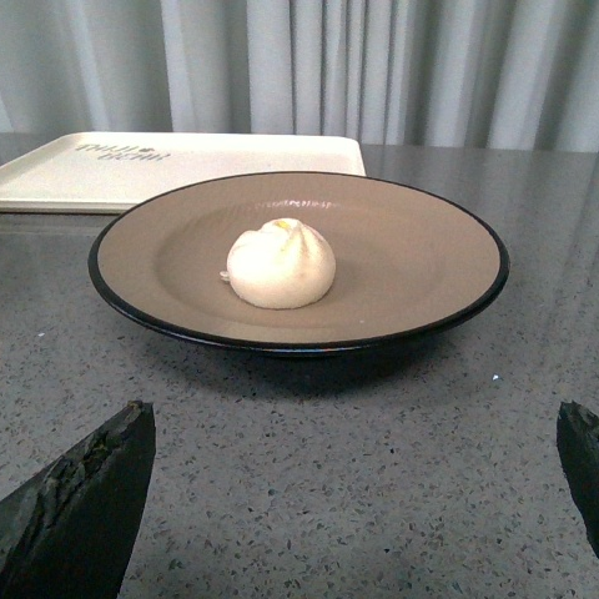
Which is at a greater distance from the camera, the tray located at (154, 169) or the plate located at (431, 270)? The tray
8 centimetres wide hole, the bun located at (278, 265) pass or not Yes
What distance separates the bun located at (278, 265) from the camera? Around 25 centimetres
